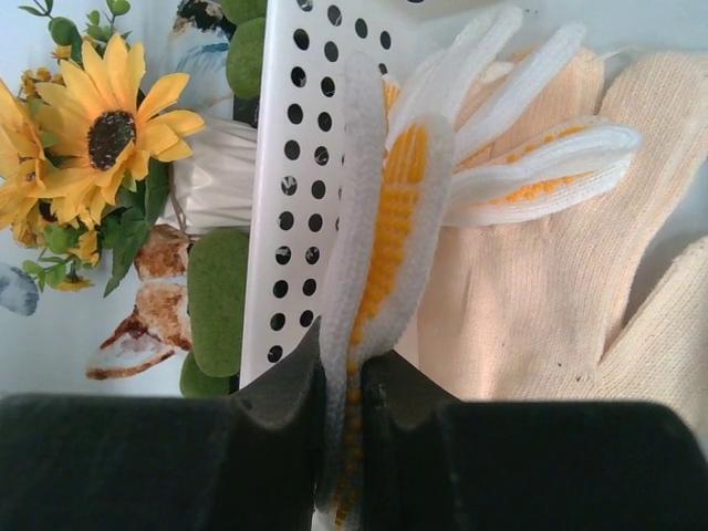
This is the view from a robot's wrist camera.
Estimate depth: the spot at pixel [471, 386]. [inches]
7.8in.
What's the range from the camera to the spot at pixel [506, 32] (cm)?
15.2cm.
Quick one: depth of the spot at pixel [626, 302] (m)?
0.152m.
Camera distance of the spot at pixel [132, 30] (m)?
0.320m.
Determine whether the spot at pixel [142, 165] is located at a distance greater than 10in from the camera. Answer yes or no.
No.
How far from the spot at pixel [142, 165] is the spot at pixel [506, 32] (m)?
0.172m.
